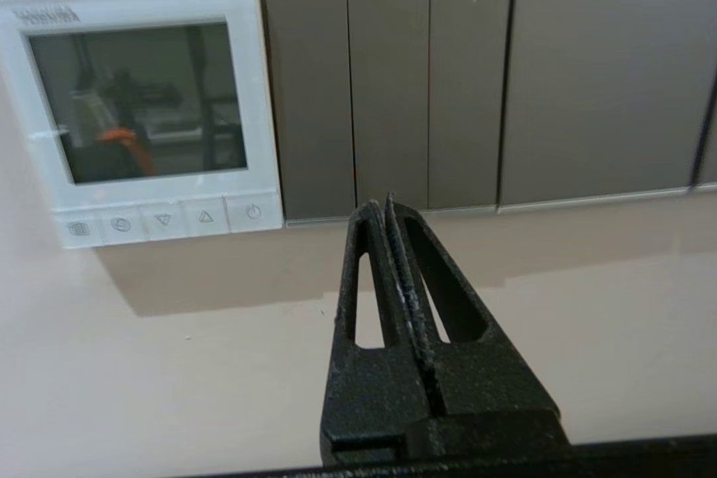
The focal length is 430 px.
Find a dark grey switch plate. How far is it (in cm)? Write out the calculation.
Pixel: (389, 99)
Opposite edges: (352, 104), (427, 104)
Size in pixels = 427 − 352 = 75 px
True size ≈ 2.7 cm
Depth = focal length × true size ÷ size in pixels = 430 × 2.7 ÷ 75 = 15.5 cm
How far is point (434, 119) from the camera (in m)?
0.152
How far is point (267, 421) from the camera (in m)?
0.221
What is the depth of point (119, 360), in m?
0.196
